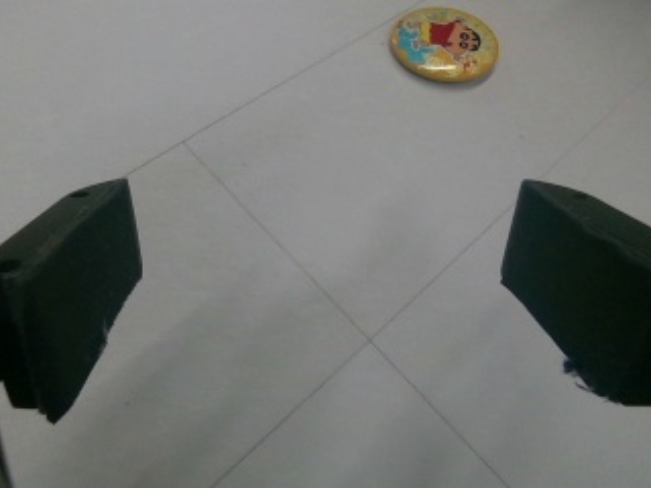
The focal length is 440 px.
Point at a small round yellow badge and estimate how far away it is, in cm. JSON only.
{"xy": [444, 41], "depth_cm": 17.7}
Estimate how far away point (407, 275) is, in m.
0.14
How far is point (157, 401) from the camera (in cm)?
11.6
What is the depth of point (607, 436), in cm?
11.9
